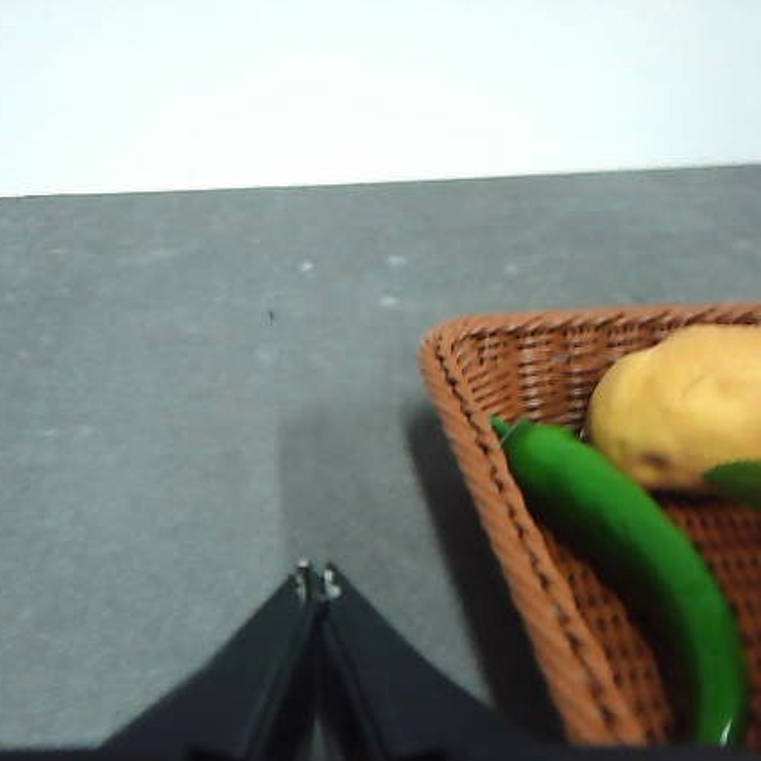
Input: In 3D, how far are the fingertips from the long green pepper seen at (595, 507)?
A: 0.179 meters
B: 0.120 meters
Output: A
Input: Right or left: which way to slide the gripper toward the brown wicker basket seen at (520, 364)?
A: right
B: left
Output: A
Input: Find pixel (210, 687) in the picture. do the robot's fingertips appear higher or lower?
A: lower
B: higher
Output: B
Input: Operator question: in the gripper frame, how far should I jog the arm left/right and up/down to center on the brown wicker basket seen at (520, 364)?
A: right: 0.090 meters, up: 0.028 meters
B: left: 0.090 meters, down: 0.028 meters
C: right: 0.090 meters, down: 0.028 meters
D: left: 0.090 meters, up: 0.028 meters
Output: C
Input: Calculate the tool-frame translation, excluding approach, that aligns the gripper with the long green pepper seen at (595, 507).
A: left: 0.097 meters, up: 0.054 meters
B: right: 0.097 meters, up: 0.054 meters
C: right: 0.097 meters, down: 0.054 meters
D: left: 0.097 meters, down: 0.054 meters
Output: C
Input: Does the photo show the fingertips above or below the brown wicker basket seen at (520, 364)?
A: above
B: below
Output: B
